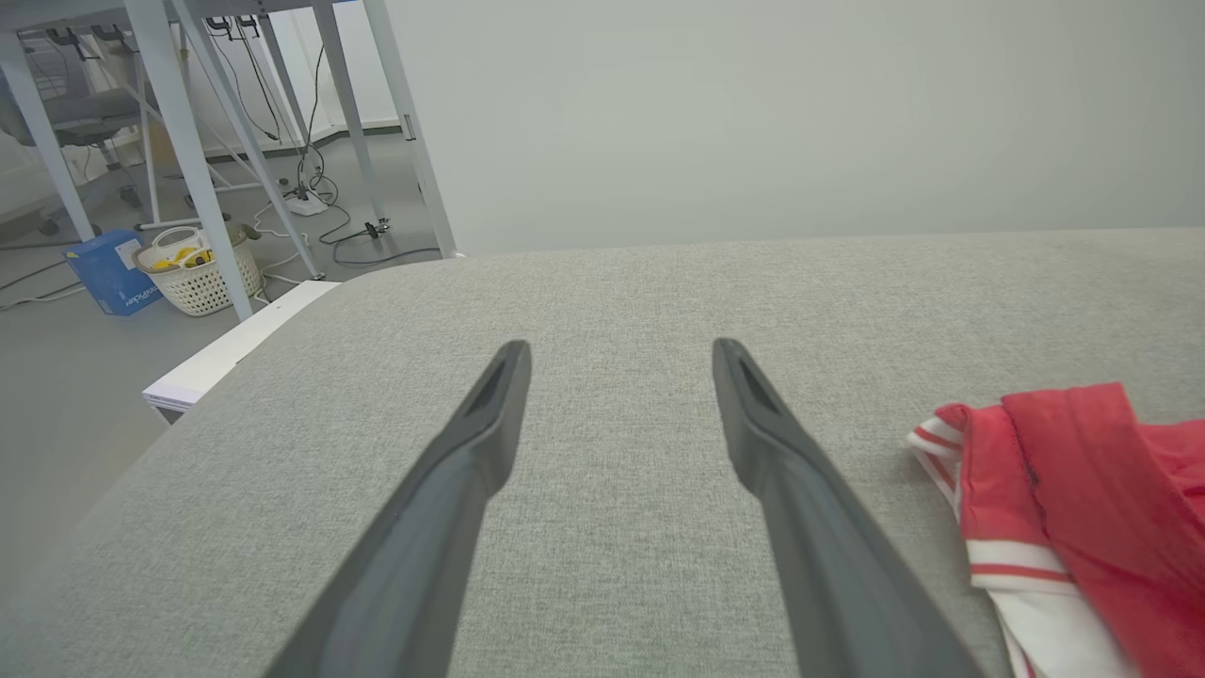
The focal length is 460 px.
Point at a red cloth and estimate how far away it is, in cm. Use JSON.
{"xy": [1081, 476], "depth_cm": 14.9}
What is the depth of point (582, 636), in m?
0.17
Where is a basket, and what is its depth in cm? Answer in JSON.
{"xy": [190, 285], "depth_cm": 118.0}
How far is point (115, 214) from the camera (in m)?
2.03
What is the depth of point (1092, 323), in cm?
27.7
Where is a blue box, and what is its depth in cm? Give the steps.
Location: (123, 290)
Opposite edges: (97, 237), (130, 314)
Apparent size = √((130 - 97)² + (314 - 237)²) = 84 px
Real size ≈ 23.5 cm
Distance from the camera = focal length × real size / apparent size = 460 × 23.5 / 84 = 128.7 cm
